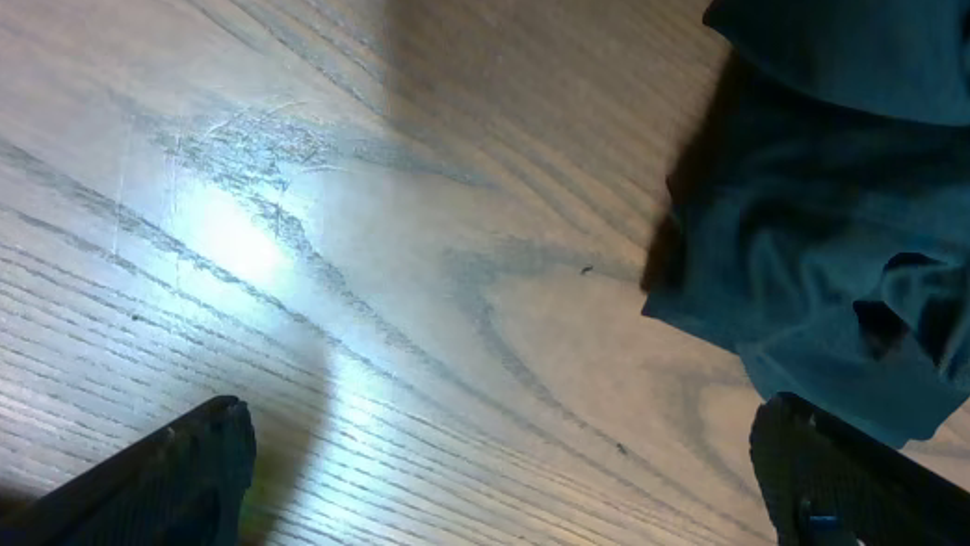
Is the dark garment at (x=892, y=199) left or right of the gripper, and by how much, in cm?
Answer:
12 cm to the right
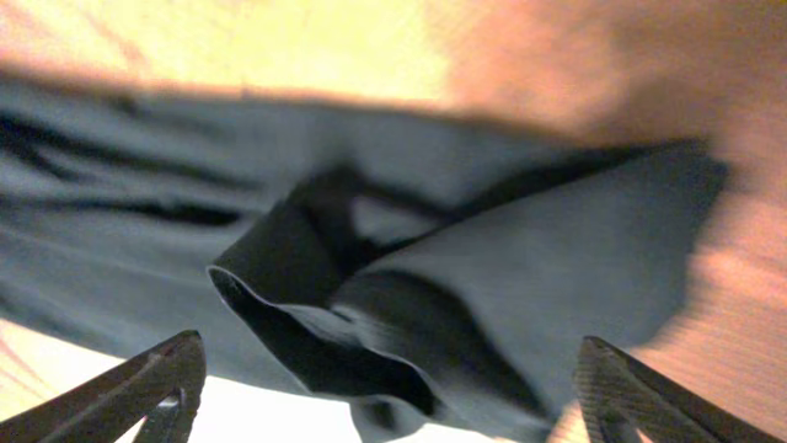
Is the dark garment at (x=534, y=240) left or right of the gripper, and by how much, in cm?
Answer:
6 cm to the right
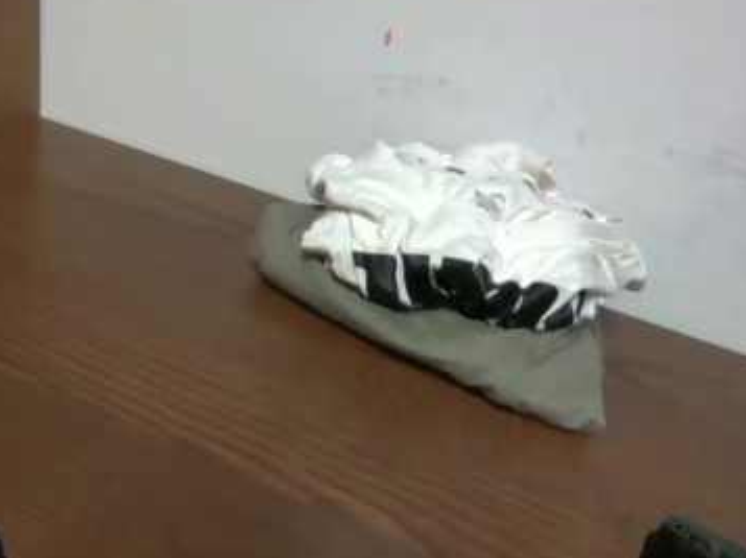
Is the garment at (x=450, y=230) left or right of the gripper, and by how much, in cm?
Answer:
8 cm to the right
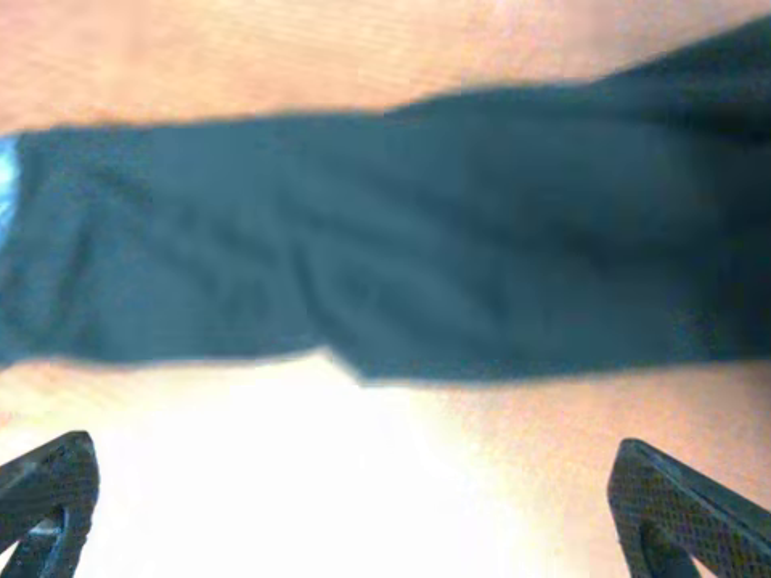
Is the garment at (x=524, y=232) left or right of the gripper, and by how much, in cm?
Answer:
9 cm to the right
